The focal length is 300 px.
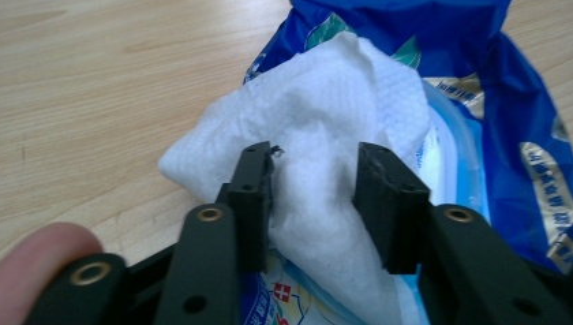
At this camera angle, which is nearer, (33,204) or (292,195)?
(292,195)

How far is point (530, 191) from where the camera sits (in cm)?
12.0

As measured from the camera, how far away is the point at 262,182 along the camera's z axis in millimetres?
80

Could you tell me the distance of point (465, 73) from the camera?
15.0cm

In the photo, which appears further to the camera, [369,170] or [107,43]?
[107,43]

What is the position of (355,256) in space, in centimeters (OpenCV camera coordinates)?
(2.1, 2.9, 9.1)

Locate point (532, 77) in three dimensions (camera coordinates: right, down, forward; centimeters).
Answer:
(10.6, -3.7, 12.7)

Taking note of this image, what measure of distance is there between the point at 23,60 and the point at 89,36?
3.9 centimetres

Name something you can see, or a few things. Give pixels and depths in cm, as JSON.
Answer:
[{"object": "white wet wipe", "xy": [317, 115], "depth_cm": 10.5}]

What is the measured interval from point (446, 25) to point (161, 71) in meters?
0.15

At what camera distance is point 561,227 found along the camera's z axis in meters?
0.11

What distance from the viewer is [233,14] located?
19.3 centimetres

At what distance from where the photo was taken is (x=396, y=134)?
107mm

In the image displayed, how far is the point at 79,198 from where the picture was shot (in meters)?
0.14

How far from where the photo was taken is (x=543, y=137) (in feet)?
0.41

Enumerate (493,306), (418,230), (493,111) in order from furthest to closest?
(493,111) → (418,230) → (493,306)

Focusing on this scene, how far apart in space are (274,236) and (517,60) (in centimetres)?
13.2

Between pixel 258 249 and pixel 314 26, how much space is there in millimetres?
112
